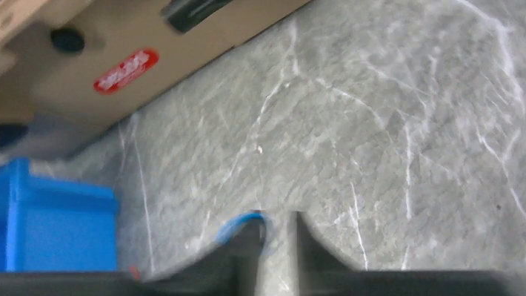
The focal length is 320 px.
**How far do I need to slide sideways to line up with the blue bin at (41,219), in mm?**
left by 229mm

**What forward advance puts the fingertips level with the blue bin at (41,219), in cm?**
8.1cm

